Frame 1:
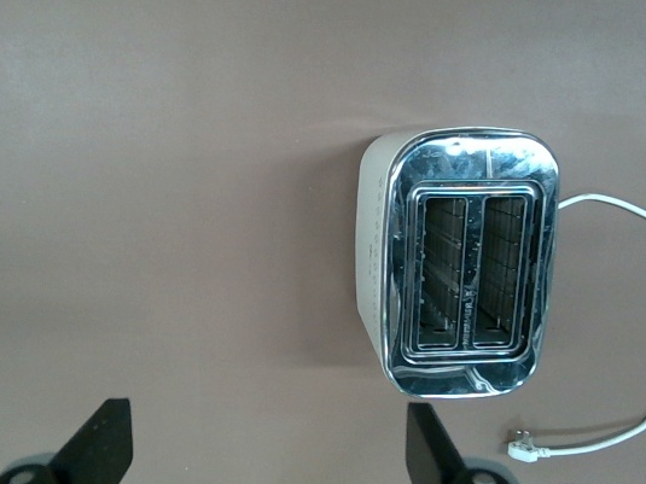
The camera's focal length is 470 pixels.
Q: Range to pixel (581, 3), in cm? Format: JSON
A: {"answer_cm": 54.8}
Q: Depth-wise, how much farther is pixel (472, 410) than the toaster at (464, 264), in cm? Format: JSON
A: {"answer_cm": 23.4}
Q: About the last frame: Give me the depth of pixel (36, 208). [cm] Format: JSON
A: {"answer_cm": 54.3}
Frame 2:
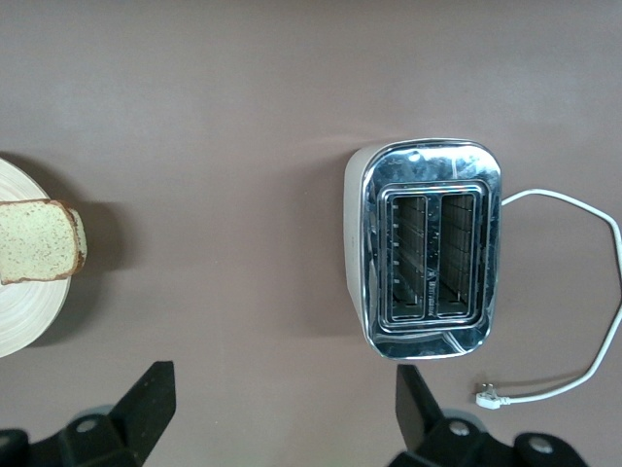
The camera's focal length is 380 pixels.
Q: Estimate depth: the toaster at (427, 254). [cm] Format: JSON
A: {"answer_cm": 41.1}
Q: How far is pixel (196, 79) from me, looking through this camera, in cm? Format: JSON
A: {"answer_cm": 52.5}
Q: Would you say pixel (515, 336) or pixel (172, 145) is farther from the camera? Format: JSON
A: {"answer": "pixel (515, 336)"}
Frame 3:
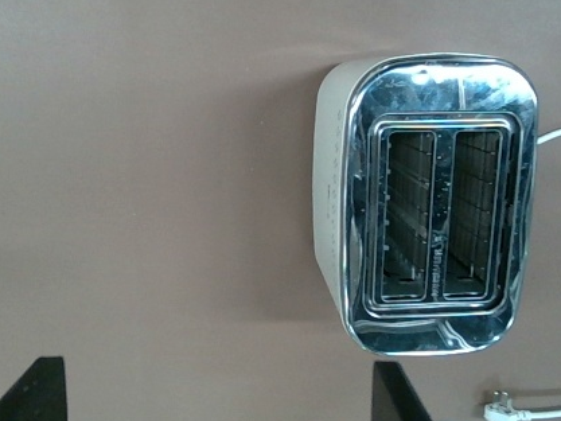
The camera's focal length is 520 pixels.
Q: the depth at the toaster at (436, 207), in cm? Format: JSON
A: {"answer_cm": 41.8}
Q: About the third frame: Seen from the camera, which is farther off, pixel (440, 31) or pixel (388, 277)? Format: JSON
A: {"answer": "pixel (440, 31)"}
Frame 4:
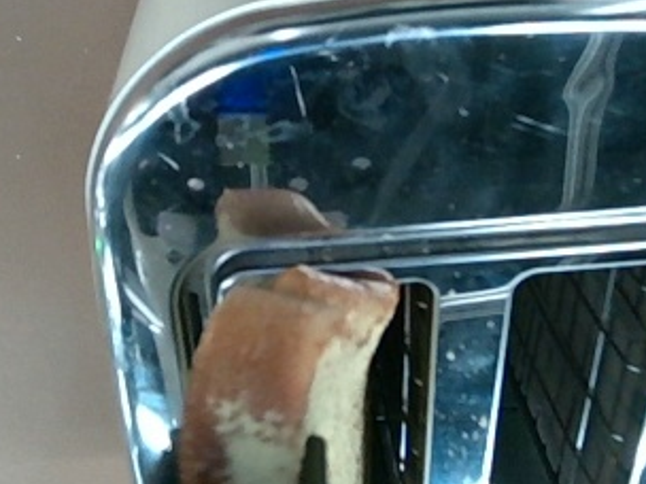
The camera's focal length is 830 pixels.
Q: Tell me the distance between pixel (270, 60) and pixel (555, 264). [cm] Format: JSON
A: {"answer_cm": 7.0}
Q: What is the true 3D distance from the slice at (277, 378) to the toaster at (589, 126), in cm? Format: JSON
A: {"answer_cm": 7.1}
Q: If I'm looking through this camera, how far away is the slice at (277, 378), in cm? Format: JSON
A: {"answer_cm": 13.6}
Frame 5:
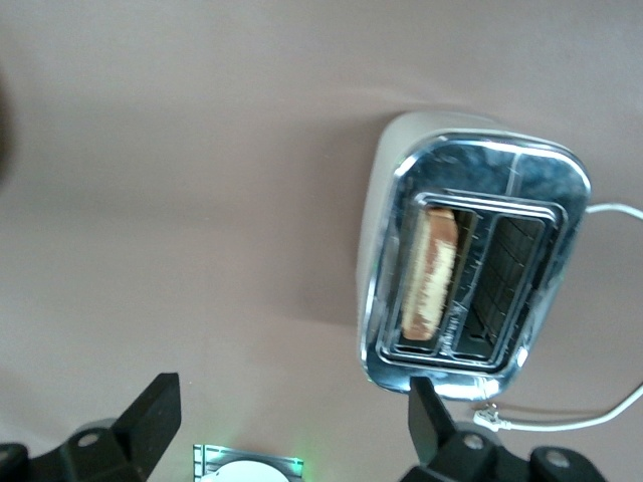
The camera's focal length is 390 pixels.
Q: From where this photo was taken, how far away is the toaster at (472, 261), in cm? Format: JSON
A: {"answer_cm": 31.1}
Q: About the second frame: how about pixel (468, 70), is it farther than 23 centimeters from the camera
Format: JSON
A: {"answer": true}
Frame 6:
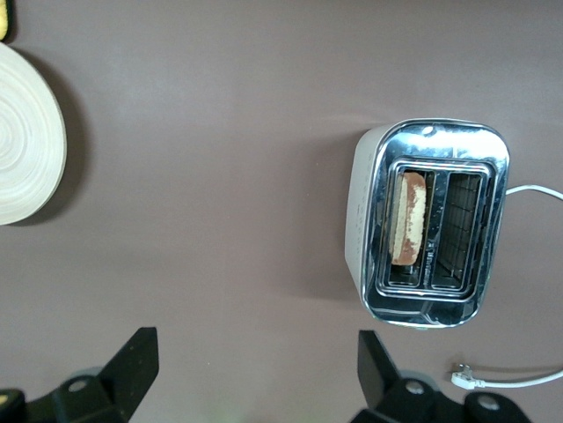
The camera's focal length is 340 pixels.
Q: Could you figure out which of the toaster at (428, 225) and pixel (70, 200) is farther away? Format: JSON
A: {"answer": "pixel (70, 200)"}
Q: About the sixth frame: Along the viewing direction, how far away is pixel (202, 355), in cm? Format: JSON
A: {"answer_cm": 63.8}
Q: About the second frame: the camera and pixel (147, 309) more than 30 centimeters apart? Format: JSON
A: {"answer": true}
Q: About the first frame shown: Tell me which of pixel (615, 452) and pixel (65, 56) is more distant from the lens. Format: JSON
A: {"answer": "pixel (615, 452)"}
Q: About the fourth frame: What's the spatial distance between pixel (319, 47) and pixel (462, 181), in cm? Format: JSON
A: {"answer_cm": 3.7}
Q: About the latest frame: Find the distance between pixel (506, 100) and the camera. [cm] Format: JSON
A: {"answer_cm": 52.7}
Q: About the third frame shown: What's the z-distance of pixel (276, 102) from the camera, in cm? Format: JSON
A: {"answer_cm": 55.8}
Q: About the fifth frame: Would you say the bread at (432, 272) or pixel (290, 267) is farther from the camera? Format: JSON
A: {"answer": "pixel (290, 267)"}
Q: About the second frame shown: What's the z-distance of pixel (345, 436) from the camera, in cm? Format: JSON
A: {"answer_cm": 65.9}
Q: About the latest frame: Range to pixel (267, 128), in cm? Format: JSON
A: {"answer_cm": 55.1}
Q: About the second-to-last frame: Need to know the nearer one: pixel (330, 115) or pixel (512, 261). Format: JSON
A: {"answer": "pixel (512, 261)"}
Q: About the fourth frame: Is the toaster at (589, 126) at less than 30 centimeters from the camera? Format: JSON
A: {"answer": true}
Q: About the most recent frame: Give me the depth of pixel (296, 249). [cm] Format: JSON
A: {"answer_cm": 58.9}
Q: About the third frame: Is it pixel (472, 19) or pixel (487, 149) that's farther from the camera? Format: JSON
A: {"answer": "pixel (472, 19)"}
